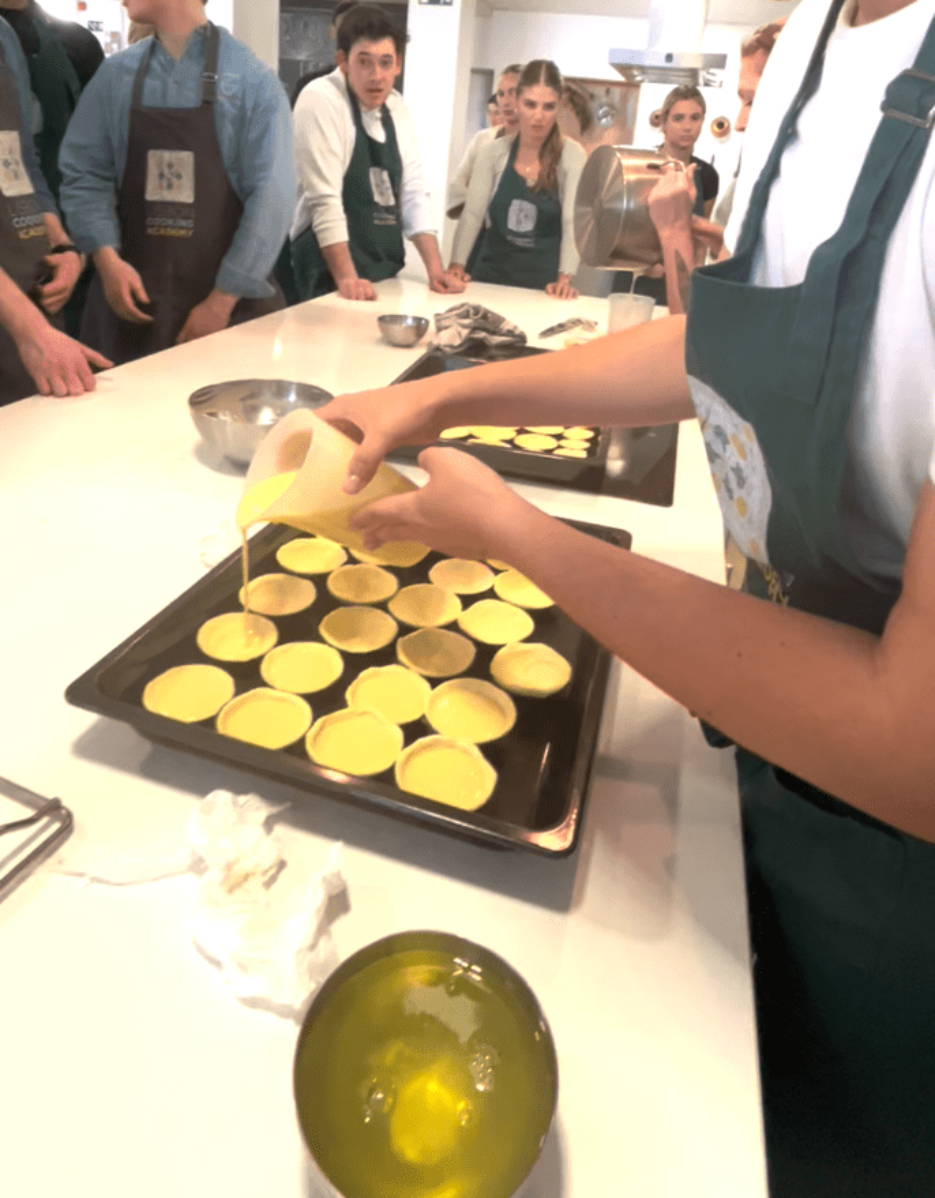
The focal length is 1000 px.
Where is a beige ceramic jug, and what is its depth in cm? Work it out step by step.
Location: (311, 480)
Edges: (250, 466), (413, 489)
Size in pixels = √((413 - 250)² + (489 - 466)²) = 165 px
True size ≈ 14.0 cm
Depth = focal length × true size / size in pixels = 1000 × 14.0 / 165 = 84.8 cm
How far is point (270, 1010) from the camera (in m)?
0.579
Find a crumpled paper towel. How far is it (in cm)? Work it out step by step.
Location: (241, 900)
Edges: (162, 837), (329, 971)
Size in pixels = √((329 - 162)² + (971 - 837)²) = 214 px
True size ≈ 13.3 cm
Depth = focal length × true size / size in pixels = 1000 × 13.3 / 214 = 62.1 cm
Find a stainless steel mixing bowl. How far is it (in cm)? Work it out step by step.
Location: (247, 412)
Edges: (195, 427), (329, 391)
Size in pixels = √((329 - 195)² + (427 - 391)²) = 139 px
True size ≈ 17.3 cm
Depth = focal length × true size / size in pixels = 1000 × 17.3 / 139 = 124.5 cm
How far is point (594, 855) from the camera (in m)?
0.691
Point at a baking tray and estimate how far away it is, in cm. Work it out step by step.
Location: (515, 759)
Edges: (111, 653), (589, 755)
Size in pixels = √((589 - 111)² + (755 - 653)²) = 489 px
True size ≈ 36.3 cm
Depth = focal length × true size / size in pixels = 1000 × 36.3 / 489 = 74.2 cm
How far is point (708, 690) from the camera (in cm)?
58.9
